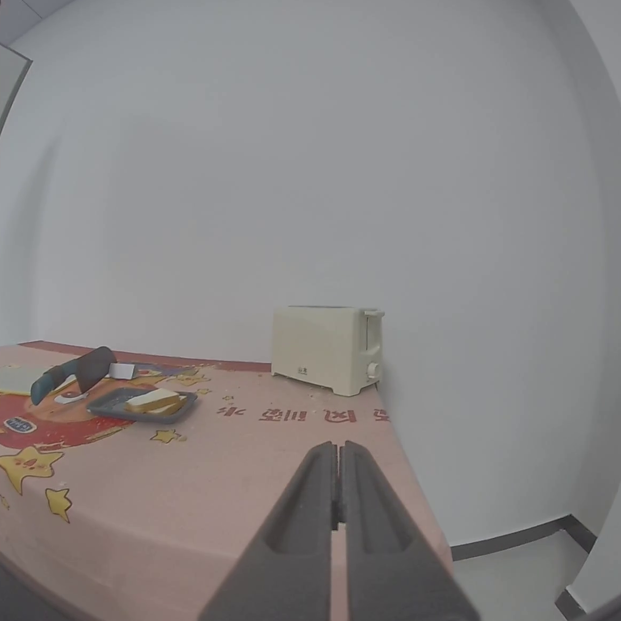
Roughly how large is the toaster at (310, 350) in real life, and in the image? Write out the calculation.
Actual size ≈ 24.1 cm
Edges: (272, 349), (381, 352)
Size in the image = sqrt((381 - 272)^2 + (352 - 349)^2) = 109 px
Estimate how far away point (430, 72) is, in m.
0.74
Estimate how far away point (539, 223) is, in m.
0.74
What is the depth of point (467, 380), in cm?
74.5
